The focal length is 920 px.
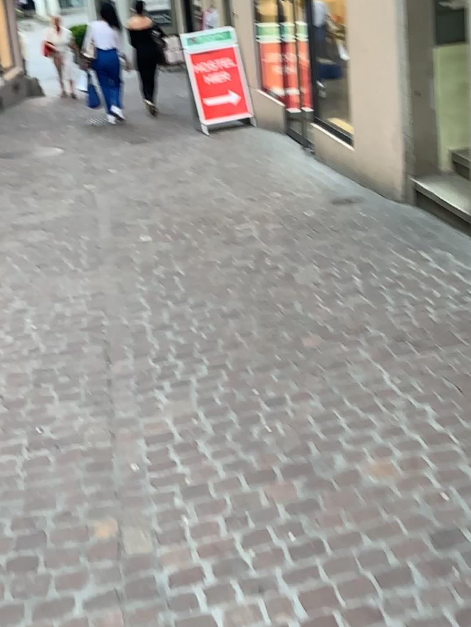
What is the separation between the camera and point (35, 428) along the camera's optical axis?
350 cm

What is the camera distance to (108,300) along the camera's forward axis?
4624 millimetres

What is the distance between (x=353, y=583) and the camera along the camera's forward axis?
7.96 ft

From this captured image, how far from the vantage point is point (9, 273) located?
16.4ft

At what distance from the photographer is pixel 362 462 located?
2977 mm

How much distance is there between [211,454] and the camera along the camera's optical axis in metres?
3.17

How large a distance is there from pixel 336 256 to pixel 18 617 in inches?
112

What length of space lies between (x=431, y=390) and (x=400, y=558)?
3.36 feet

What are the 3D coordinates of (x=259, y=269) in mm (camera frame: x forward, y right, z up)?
(4803, 123, 228)

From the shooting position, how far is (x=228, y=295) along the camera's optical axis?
4.54m

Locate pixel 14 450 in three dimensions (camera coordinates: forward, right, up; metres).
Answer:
(3.34, -0.78, -0.48)

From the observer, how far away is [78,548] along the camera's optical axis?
271cm

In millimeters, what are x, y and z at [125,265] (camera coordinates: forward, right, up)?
(5007, -595, 261)

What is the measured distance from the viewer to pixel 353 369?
3686 millimetres
